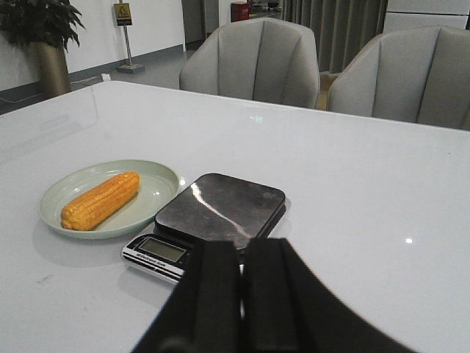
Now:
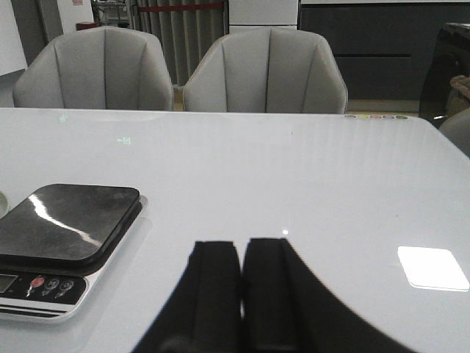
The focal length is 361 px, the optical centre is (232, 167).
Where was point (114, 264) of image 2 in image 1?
hidden
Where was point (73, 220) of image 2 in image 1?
[229, 211]
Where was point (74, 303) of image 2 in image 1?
hidden
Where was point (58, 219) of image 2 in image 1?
[217, 208]
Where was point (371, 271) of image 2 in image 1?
out of view
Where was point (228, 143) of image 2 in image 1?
[373, 155]
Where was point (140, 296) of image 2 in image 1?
hidden
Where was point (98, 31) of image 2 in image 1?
[257, 22]
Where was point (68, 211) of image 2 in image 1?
[226, 202]
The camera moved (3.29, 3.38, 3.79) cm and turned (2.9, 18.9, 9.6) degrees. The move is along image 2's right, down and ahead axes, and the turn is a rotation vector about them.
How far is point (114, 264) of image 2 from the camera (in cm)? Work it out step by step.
Same point in image 1: hidden, so can't triangulate
Depth by eye ~ 39.0 cm
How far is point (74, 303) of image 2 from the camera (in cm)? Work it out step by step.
Same point in image 1: hidden, so can't triangulate
Depth by eye ~ 31.3 cm
